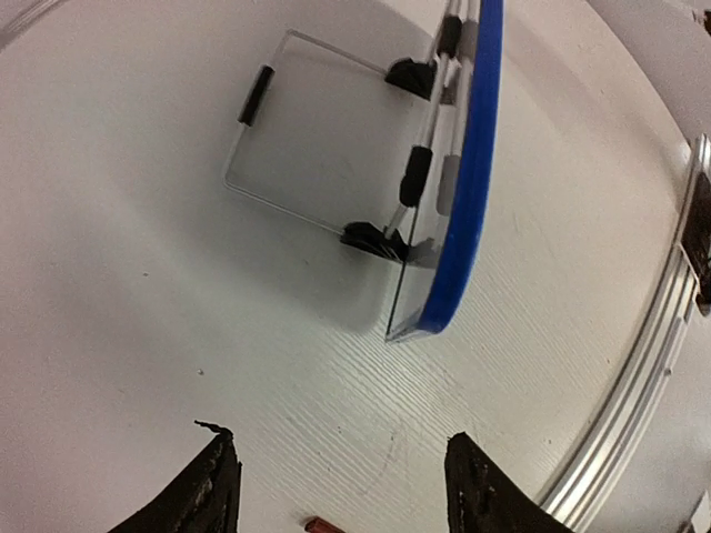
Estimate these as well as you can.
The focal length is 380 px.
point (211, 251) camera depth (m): 0.259
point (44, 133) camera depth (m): 0.236
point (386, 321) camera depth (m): 0.283
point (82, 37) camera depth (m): 0.252
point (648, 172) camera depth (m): 0.407
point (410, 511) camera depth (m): 0.265
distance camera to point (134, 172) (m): 0.252
